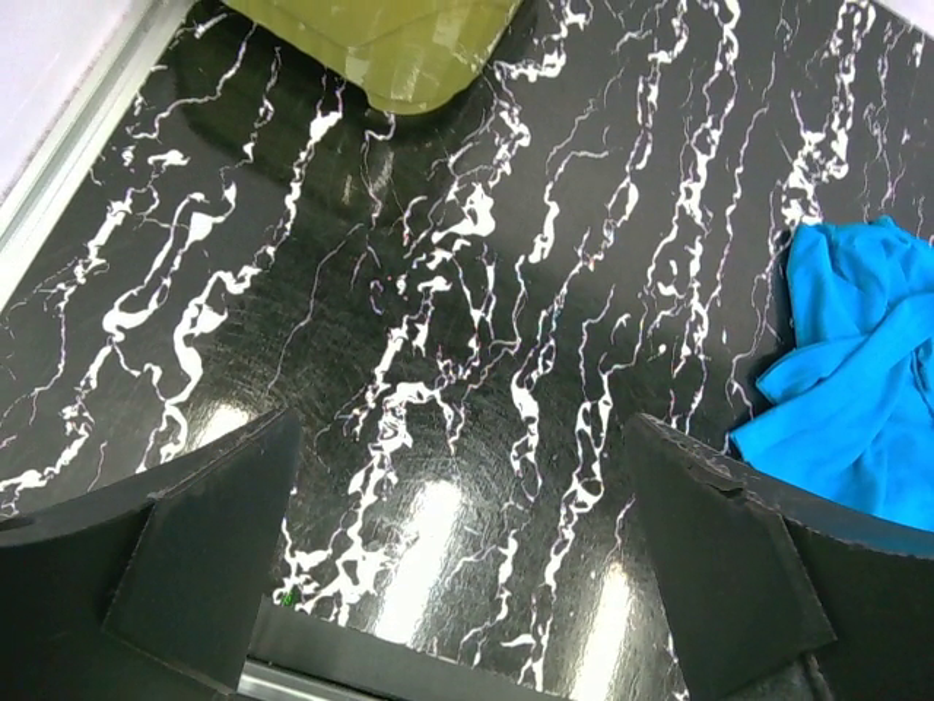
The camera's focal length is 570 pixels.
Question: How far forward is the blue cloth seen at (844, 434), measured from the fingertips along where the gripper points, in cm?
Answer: 16.0

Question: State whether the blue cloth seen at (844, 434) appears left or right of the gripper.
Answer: right

